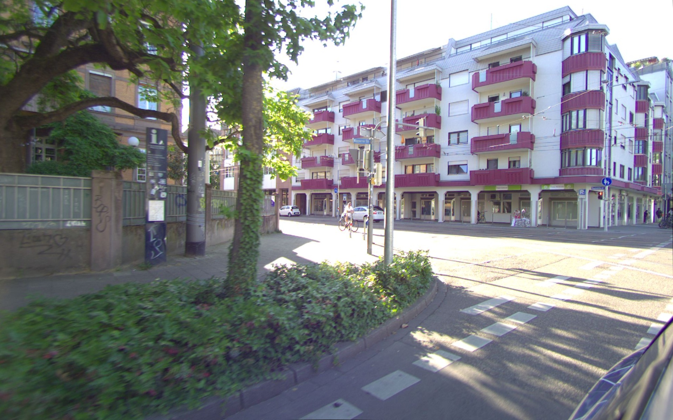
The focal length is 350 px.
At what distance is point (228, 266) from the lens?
7.75m

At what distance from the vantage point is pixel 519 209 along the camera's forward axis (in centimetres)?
2968

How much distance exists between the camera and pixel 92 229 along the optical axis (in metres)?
6.56

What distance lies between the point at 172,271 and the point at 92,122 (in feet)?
53.6

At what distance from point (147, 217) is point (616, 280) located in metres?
9.72

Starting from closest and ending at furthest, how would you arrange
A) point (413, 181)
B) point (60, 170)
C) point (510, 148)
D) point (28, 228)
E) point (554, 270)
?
point (28, 228) < point (554, 270) < point (60, 170) < point (510, 148) < point (413, 181)

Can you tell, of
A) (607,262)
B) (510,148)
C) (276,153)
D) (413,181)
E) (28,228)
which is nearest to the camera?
(28,228)

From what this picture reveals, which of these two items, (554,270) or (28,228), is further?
(554,270)

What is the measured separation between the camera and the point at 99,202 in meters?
6.54

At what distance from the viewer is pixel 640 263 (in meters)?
9.10

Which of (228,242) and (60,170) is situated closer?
(228,242)

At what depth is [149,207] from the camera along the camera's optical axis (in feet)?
23.6

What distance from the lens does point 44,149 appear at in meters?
20.8

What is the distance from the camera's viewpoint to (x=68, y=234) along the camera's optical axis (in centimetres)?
638

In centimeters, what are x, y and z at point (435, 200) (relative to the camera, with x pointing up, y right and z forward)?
(58, 1153, 3887)

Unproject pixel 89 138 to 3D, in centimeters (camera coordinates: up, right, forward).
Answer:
(348, -1296, 1857)

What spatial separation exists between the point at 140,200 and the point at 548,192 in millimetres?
33639

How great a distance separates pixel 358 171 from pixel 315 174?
1338 inches

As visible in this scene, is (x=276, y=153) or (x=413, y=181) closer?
(x=276, y=153)

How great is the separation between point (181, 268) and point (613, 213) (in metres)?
36.3

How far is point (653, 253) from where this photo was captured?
1109 centimetres

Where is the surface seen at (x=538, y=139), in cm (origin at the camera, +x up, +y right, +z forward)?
(526, 1687, 2848)

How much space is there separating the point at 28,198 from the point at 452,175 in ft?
106
